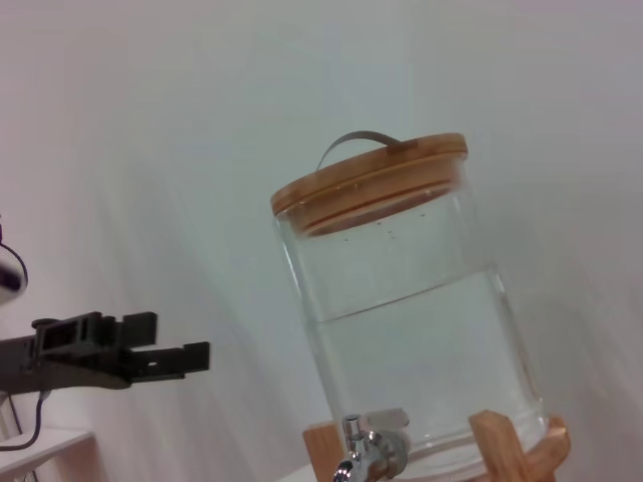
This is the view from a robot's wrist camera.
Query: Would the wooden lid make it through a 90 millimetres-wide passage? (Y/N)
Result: Y.
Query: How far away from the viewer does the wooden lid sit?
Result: About 382 millimetres.
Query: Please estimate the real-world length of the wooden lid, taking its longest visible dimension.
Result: About 126 millimetres.
